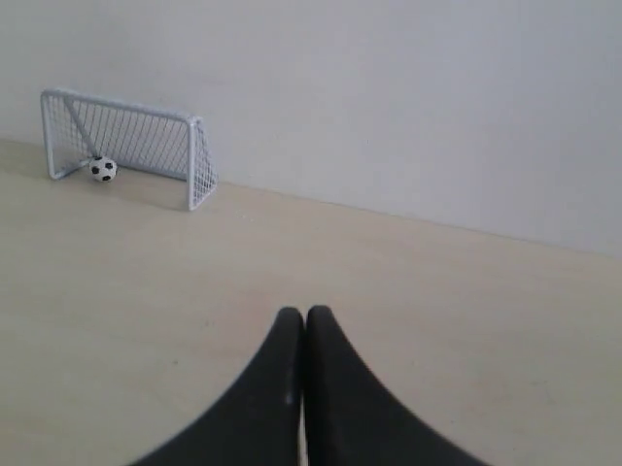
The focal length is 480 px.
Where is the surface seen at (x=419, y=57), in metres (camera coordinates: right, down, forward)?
(0.133, -0.190, 0.585)

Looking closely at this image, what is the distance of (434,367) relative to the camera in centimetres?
42.9

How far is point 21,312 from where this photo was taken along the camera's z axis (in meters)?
0.423

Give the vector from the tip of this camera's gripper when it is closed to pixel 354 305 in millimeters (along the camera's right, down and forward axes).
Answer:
(47, 63, 377)

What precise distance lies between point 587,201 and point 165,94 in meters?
0.584

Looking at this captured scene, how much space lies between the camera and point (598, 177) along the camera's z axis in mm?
617

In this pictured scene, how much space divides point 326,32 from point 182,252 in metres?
0.317

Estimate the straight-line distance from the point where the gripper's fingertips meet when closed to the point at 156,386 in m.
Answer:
0.294

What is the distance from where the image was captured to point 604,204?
24.94 inches

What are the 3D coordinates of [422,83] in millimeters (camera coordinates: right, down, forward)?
(140, -164, 599)

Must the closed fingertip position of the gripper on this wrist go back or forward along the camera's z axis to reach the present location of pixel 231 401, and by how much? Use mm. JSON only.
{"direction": "back", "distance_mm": 45}

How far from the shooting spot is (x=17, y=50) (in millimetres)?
674

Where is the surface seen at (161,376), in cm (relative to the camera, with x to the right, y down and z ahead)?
(-11.7, 12.8, 38.0)

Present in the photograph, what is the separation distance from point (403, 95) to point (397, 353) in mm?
329

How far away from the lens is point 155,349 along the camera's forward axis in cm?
40.5

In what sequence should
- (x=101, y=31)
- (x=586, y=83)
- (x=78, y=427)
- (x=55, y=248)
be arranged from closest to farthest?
(x=78, y=427) → (x=55, y=248) → (x=586, y=83) → (x=101, y=31)

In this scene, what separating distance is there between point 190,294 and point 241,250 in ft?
0.329

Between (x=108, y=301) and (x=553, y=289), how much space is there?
1.621 ft

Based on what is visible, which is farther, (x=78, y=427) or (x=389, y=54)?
(x=389, y=54)

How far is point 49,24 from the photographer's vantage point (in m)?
0.647

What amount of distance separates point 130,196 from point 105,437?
379 millimetres

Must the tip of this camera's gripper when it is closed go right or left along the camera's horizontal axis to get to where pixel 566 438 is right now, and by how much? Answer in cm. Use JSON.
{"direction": "right", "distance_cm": 20.1}

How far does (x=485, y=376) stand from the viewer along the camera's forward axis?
427mm

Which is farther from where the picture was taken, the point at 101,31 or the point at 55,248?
the point at 101,31

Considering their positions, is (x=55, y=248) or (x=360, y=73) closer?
(x=55, y=248)

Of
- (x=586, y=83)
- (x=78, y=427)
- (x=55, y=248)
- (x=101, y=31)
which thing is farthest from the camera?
(x=101, y=31)

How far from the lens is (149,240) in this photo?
21.91 inches
